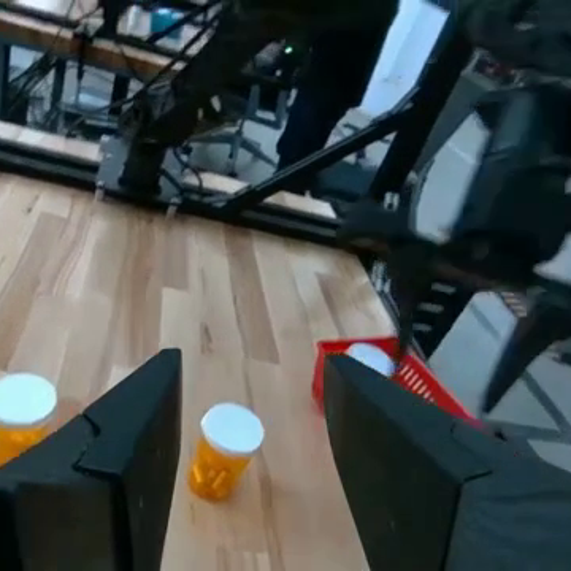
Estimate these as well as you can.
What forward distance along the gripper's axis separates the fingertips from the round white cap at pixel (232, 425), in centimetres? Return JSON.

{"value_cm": 22.2}

